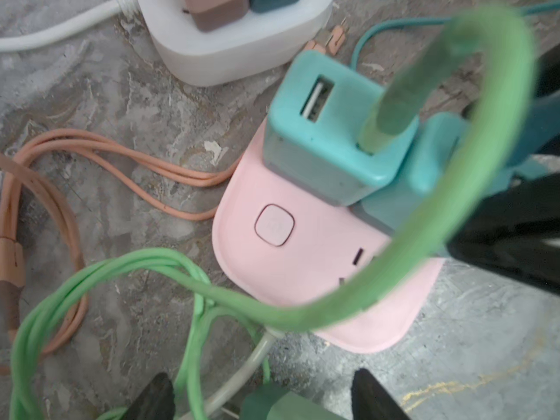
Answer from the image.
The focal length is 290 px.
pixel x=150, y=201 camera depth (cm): 15.1
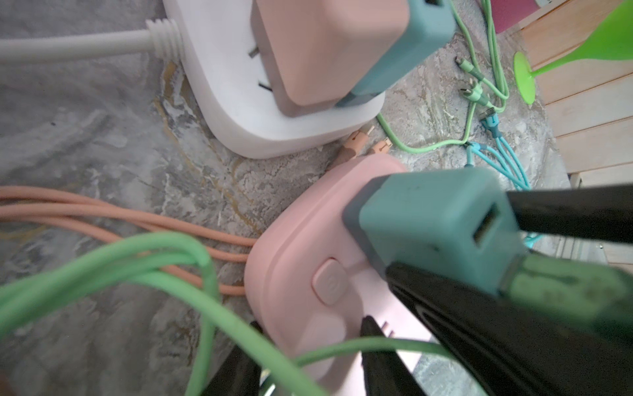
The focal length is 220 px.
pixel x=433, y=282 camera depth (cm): 6.2
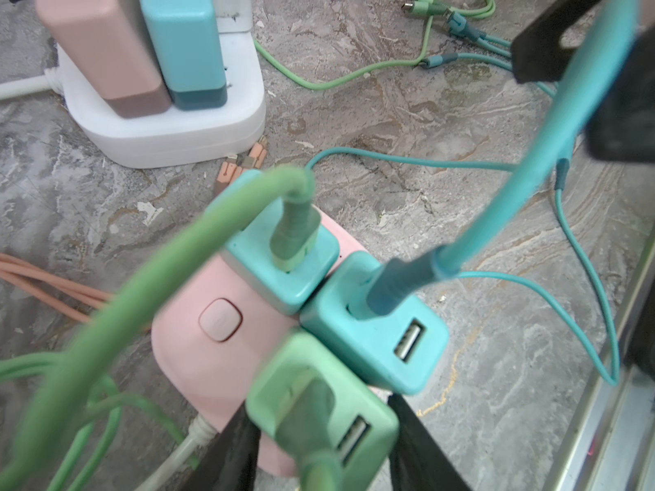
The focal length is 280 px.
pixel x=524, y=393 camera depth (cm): 17.2
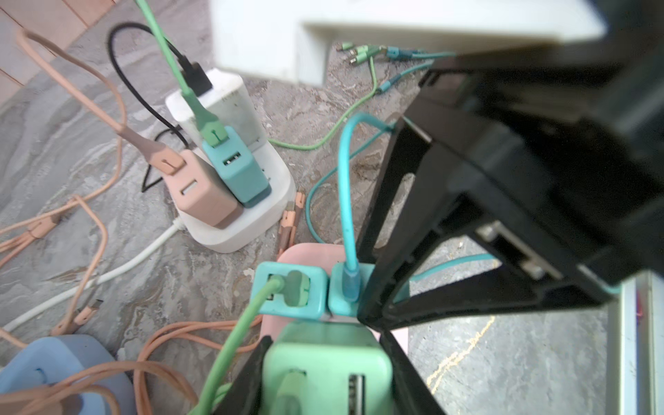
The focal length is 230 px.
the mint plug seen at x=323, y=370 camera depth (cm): 7.1
